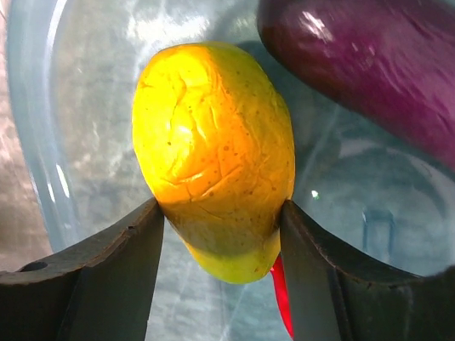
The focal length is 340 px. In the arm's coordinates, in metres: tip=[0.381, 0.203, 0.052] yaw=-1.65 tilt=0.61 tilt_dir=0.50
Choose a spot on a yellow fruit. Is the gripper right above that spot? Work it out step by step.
Yellow fruit: pixel (213, 143)
Spot straight below the gripper: (220, 206)
Error right in the image: about 0.008 m (measured parallel to the ground, though from here the point appears left of the landing spot)
Error up in the image: about 0.038 m
Image right, in the arm's axes = (cos(yaw), sin(yaw)) = (cos(-1.65), sin(-1.65)) = (-0.079, -0.997)
Image up, in the arm's axes = (-sin(yaw), cos(yaw)) = (0.997, -0.079)
Move = error right * image right + error up * image up = 0.008 * (-0.079, -0.997) + 0.038 * (0.997, -0.079) = (0.037, -0.011) m
Goal = tip + move = (0.381, 0.203) + (0.037, -0.011) = (0.418, 0.192) m
Distance to move = sqrt(0.037^2 + (-0.011)^2) = 0.039 m
Lined up (within 0.02 m)? 0.039 >= 0.02, so no
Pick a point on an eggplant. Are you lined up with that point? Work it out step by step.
Eggplant: pixel (354, 28)
Spot straight below the gripper: (220, 206)
Error right in the image: about 0.047 m
Error up in the image: about 0.074 m
Image right, in the arm's axes = (cos(yaw), sin(yaw)) = (cos(-1.65), sin(-1.65)) = (-0.079, -0.997)
Image up, in the arm's axes = (-sin(yaw), cos(yaw)) = (0.997, -0.079)
Move = error right * image right + error up * image up = 0.047 * (-0.079, -0.997) + 0.074 * (0.997, -0.079) = (0.070, -0.053) m
Goal = tip + move = (0.381, 0.203) + (0.070, -0.053) = (0.451, 0.150) m
Distance to move = sqrt(0.070^2 + (-0.053)^2) = 0.088 m
Lined up (within 0.02 m)? 0.088 >= 0.02, so no
